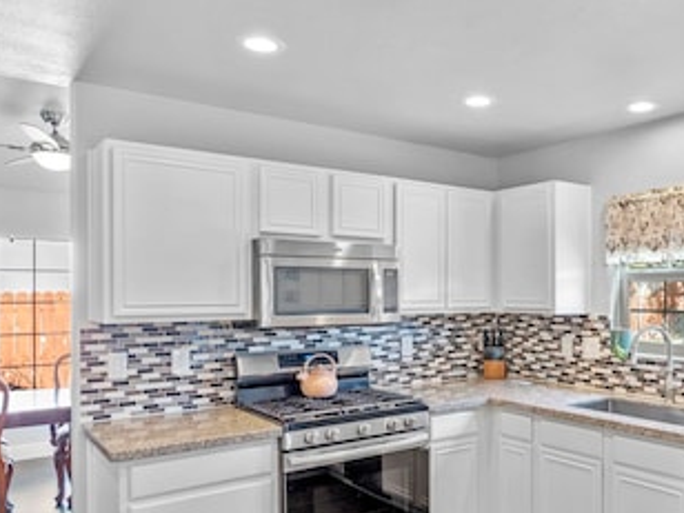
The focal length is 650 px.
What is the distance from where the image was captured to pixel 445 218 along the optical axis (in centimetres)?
402

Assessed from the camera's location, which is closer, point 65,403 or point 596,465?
point 596,465

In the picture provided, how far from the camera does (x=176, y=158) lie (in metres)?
3.25

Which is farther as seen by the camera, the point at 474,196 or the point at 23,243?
the point at 23,243

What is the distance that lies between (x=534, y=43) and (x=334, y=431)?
194 cm

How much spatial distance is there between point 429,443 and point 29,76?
254cm

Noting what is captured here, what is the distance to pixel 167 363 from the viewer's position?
3.47m

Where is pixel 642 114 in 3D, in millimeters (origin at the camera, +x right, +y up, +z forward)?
(1649, 787, 3363)

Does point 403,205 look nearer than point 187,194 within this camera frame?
No

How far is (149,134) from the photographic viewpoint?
3567 millimetres

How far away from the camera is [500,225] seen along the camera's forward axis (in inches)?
163

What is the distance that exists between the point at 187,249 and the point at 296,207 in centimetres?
58

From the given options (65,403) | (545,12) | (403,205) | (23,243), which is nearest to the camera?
(545,12)

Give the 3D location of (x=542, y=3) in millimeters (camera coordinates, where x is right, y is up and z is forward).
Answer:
(694, 867, 2187)

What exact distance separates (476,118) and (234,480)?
7.44 ft

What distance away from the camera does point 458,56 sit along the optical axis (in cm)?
276

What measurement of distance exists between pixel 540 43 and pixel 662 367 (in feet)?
6.37

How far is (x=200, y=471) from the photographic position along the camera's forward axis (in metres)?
2.86

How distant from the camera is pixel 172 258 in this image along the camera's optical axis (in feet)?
10.6

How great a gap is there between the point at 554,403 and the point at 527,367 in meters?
0.90

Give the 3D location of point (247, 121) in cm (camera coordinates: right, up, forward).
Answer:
(-47, 73, 382)

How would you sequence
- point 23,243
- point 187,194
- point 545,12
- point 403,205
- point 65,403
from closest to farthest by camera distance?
point 545,12, point 187,194, point 403,205, point 65,403, point 23,243

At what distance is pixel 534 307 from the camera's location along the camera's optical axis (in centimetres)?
388
